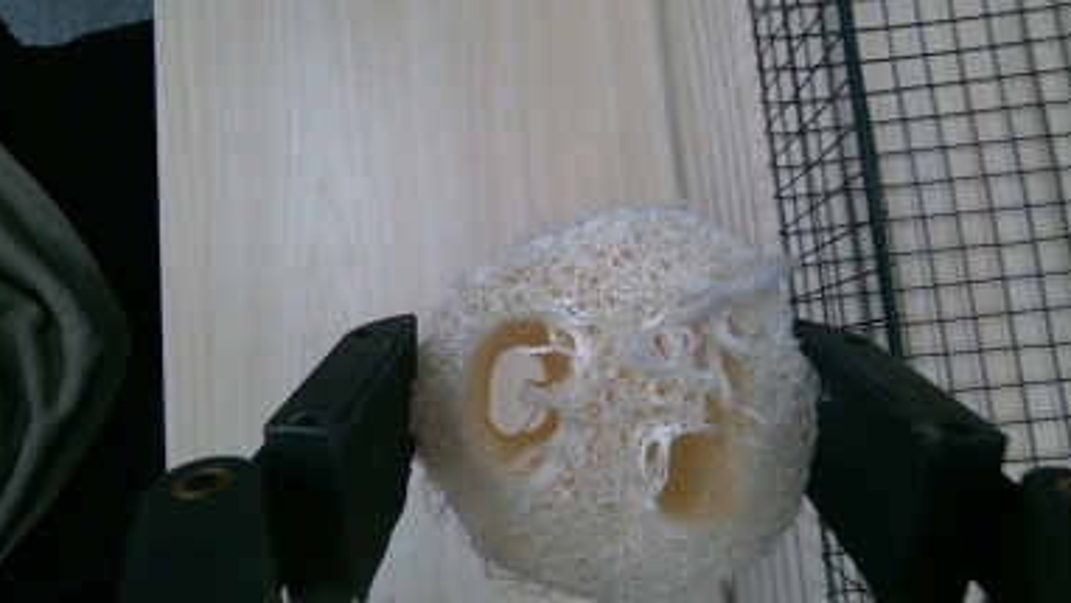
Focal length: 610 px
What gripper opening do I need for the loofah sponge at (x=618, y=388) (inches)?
2.3in
